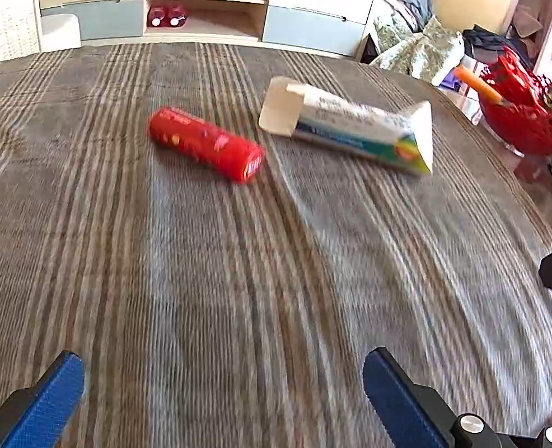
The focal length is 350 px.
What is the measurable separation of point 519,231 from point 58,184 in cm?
44.5

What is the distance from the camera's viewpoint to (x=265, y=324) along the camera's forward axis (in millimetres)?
186

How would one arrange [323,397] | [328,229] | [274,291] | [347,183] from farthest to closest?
[347,183], [328,229], [274,291], [323,397]

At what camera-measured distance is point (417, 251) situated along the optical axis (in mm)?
252

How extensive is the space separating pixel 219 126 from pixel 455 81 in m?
1.568

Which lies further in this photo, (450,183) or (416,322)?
(450,183)

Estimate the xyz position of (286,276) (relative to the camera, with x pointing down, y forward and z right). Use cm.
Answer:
(3.2, 21.0, 0.7)

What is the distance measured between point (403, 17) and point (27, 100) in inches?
68.17

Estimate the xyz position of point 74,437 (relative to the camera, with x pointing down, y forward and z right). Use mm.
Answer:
(101, 120, -93)

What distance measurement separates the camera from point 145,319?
170mm

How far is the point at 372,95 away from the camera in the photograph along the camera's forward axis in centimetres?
43.2

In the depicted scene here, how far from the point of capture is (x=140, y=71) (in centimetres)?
35.6

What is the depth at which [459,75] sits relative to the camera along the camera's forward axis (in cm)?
44.7

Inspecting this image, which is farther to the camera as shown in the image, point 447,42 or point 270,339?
point 447,42

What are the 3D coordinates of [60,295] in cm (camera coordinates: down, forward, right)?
(3.9, 16.6, -12.2)

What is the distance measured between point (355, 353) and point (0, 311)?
210 millimetres

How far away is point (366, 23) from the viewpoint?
1.362 m

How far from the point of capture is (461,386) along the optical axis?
185 millimetres

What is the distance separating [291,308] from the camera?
0.196m

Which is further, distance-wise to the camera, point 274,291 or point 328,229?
point 328,229

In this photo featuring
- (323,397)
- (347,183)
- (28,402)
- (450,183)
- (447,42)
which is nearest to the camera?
(28,402)

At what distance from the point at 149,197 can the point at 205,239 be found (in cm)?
5.2

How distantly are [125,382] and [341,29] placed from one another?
1.606 m
